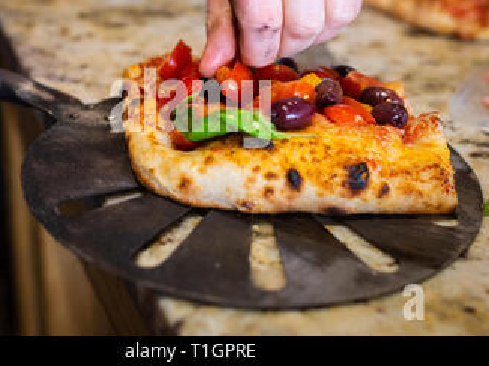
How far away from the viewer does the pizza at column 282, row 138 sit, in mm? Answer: around 536 mm
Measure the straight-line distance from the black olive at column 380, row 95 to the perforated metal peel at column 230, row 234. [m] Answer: around 0.137 m
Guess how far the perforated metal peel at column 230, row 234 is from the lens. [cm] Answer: around 50.0 cm
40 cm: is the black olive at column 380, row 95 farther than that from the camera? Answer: yes
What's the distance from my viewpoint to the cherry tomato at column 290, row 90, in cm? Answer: around 56.5 cm
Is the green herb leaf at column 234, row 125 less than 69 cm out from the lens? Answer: yes
